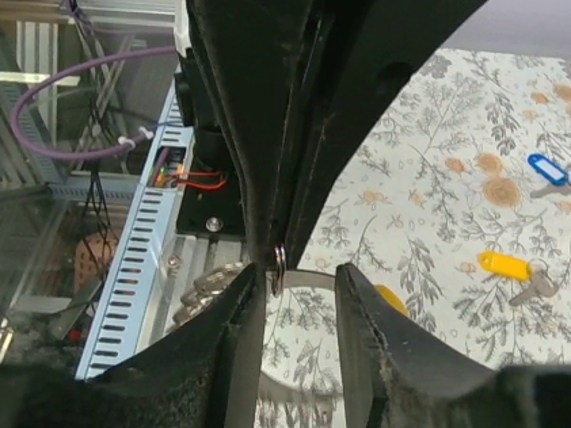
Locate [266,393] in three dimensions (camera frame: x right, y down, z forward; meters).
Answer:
(-0.014, 0.137, 0.406)

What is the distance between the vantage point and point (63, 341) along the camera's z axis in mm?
427

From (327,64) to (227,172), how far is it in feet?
1.388

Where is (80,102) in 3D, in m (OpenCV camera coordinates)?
(-0.230, -0.126, 0.602)

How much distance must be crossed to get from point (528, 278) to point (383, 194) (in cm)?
15.6

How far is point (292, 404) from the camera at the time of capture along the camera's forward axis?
401 millimetres

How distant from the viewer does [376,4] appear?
0.085m

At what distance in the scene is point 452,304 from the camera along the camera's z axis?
0.456 metres

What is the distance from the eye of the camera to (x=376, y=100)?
0.367 feet

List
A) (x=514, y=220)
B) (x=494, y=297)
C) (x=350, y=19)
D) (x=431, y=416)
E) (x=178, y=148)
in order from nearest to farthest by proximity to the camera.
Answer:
(x=431, y=416) → (x=350, y=19) → (x=494, y=297) → (x=514, y=220) → (x=178, y=148)

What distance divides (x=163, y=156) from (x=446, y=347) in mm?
496

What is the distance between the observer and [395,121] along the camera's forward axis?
59.5 centimetres

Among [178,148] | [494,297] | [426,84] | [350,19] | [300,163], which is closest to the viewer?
[350,19]

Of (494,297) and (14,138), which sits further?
(14,138)

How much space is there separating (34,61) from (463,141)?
0.512 meters

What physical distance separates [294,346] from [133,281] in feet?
0.492

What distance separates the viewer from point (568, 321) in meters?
0.448

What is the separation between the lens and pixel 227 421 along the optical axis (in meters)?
0.081

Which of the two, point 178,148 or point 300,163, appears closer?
point 300,163

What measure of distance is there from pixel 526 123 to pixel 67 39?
56.9 centimetres

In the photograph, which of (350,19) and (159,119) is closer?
(350,19)

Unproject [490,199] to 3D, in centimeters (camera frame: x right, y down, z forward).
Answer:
(20.7, -1.4, 52.9)

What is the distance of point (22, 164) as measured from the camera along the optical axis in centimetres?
54.0
